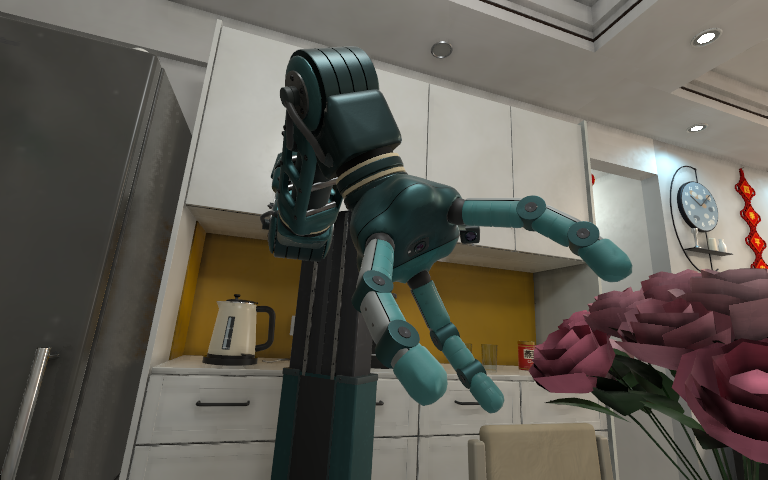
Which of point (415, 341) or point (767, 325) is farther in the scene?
point (767, 325)

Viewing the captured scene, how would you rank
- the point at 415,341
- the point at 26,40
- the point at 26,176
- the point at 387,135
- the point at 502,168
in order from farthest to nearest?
the point at 502,168, the point at 26,40, the point at 26,176, the point at 387,135, the point at 415,341

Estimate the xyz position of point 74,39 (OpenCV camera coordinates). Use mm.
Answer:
(-797, -516, 904)

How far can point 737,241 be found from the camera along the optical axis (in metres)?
2.603

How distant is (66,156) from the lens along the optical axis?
2.764 ft

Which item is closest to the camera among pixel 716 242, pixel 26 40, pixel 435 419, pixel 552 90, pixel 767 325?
pixel 767 325

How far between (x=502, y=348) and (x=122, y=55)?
1.925 m

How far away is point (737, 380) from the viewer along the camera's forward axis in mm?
248

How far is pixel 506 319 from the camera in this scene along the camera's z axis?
74.58 inches

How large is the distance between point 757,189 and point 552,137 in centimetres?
243.3

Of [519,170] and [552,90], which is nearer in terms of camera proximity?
[519,170]

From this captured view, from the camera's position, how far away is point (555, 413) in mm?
1411

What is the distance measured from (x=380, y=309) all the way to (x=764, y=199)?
160.10 inches

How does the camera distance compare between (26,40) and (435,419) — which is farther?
(435,419)

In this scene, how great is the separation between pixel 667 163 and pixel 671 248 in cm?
64.9

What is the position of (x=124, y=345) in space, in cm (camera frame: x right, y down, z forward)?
(-74.1, 30.1, 100.3)

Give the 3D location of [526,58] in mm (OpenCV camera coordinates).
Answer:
(766, -975, 1887)

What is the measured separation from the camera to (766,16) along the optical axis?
5.145 feet

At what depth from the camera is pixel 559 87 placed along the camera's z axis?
82.26 inches

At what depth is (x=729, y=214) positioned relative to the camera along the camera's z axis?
8.671 feet

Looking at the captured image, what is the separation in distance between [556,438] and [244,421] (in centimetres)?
88.4

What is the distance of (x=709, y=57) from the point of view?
1.808 m

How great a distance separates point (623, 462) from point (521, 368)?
1.623 meters
